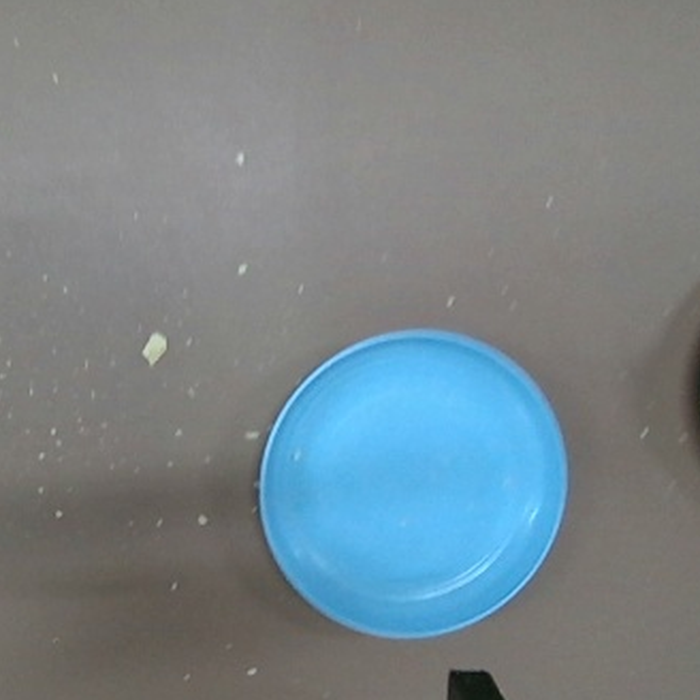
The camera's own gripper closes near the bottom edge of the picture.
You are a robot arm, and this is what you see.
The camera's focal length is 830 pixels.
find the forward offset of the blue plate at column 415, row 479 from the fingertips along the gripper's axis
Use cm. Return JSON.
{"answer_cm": 37.9}
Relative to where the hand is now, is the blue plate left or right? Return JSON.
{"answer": "right"}
